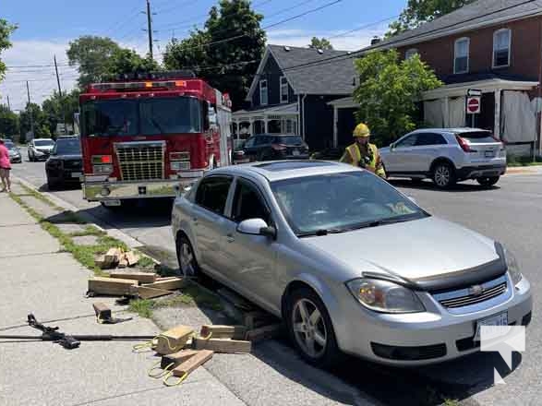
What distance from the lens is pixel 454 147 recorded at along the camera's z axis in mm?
14717

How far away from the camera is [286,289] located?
14.1ft

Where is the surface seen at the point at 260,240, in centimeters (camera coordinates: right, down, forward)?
(-9, 33, 469)

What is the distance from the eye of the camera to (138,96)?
35.9 feet

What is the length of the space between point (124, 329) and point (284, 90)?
112ft

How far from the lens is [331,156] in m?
30.9

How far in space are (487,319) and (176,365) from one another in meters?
2.26

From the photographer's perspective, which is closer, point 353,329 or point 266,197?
point 353,329

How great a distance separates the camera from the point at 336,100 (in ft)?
112

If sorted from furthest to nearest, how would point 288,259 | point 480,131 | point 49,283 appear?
point 480,131
point 49,283
point 288,259

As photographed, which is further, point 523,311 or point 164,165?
point 164,165

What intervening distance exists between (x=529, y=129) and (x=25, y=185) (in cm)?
2152

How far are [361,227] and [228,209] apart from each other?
1.51 m

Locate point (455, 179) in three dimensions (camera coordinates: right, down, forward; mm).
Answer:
(5070, -646, 14771)

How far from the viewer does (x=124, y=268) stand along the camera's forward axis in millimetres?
7217

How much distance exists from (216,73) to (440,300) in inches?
1717

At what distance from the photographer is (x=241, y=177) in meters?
5.38

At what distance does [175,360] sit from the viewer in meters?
4.08

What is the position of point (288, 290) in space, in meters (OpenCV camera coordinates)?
(0.14, 0.69, 4.27)

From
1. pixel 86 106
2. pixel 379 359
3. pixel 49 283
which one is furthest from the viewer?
pixel 86 106

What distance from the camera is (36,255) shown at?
8.11 m

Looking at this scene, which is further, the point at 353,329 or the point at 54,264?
the point at 54,264

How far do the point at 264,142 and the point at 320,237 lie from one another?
22.2 m
